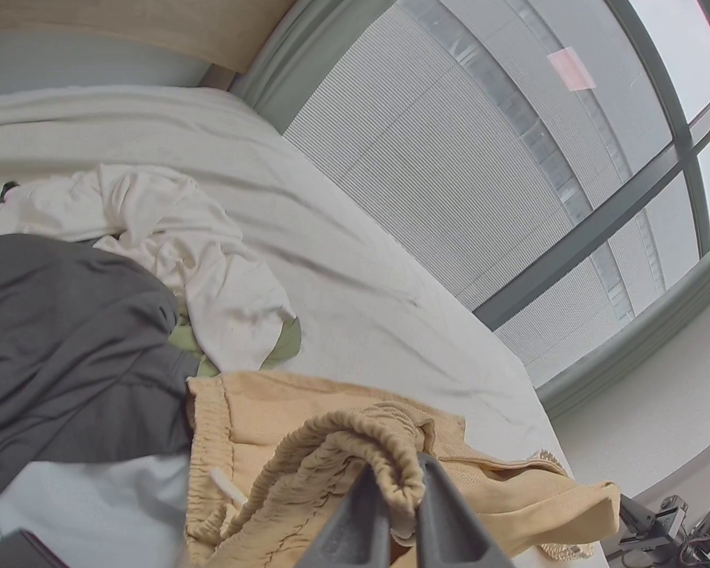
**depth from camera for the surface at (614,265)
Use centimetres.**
114.7 centimeters.

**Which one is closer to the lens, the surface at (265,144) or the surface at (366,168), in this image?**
The surface at (265,144).

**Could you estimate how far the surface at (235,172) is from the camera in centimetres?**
53.5 centimeters.

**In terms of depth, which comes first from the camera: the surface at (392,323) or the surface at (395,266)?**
The surface at (392,323).

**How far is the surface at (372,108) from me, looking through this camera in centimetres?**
104.1 centimeters.

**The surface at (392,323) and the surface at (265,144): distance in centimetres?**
64.9 centimeters.

